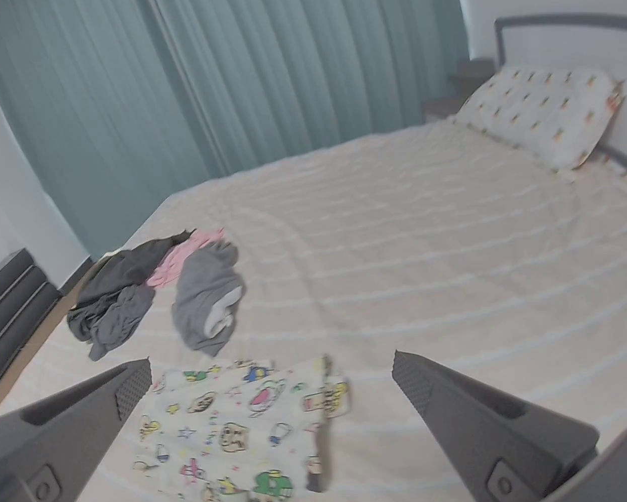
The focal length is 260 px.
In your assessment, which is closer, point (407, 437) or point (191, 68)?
point (407, 437)

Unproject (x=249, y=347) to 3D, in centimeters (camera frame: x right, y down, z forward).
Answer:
(-11.4, 18.0, 45.9)

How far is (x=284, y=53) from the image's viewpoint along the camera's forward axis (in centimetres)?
120.1

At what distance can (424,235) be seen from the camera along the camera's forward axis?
577mm

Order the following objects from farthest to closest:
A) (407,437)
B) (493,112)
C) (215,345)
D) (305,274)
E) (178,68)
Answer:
(178,68)
(493,112)
(305,274)
(215,345)
(407,437)

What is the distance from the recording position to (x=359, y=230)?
0.66 metres

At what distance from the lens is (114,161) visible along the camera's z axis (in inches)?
57.37

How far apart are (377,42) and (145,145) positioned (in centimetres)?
159.1

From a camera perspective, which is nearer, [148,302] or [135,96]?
[148,302]

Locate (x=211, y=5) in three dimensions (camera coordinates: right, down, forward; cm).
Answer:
(-49.3, -132.9, 97.3)

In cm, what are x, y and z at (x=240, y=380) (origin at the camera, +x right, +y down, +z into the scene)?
(-11.2, 21.1, 38.4)

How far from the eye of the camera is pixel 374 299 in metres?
0.48

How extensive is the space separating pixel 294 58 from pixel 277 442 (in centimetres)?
160.6

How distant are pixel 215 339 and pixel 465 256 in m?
0.52

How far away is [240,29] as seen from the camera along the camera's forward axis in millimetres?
1088

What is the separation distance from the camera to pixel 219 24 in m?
1.05

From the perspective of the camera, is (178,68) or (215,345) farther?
(178,68)

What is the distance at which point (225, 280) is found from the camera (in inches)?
21.40

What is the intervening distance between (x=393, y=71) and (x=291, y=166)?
2.896 feet

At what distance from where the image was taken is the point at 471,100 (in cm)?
97.8

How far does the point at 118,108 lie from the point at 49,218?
119.8cm

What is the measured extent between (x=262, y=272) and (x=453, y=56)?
1.70 metres

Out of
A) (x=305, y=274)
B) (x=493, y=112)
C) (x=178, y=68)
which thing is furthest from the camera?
(x=178, y=68)
